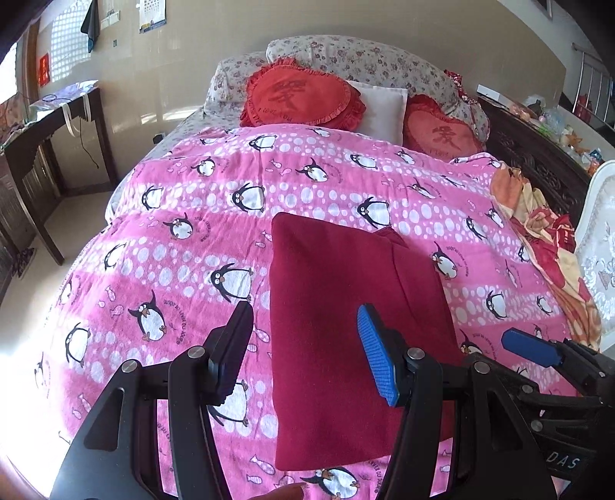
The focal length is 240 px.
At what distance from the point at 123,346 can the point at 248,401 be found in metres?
0.149

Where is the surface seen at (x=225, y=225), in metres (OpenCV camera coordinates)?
(-0.111, -0.038, 0.323)

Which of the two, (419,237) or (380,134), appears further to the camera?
(380,134)

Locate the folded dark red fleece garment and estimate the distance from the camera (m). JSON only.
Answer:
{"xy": [346, 330], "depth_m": 0.188}

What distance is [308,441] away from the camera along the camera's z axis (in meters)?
0.129

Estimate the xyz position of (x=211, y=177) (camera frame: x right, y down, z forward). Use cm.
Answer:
(-15.3, -12.2, 35.7)

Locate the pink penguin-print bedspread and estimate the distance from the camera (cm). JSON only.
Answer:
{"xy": [173, 239], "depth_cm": 28.4}

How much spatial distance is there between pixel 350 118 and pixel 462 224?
517mm

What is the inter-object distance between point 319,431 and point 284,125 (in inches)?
19.86

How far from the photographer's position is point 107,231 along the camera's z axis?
308 millimetres

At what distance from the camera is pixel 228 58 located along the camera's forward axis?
2.385ft

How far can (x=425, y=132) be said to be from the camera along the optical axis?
77.0 centimetres

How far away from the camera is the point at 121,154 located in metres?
1.197

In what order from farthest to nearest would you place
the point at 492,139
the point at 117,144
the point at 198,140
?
the point at 117,144 → the point at 492,139 → the point at 198,140

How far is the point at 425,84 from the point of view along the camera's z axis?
29.27 inches

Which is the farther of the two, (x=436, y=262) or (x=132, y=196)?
(x=132, y=196)

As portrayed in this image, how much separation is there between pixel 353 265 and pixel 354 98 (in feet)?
2.201

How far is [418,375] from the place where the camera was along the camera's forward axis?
0.064 m

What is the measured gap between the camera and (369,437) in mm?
128
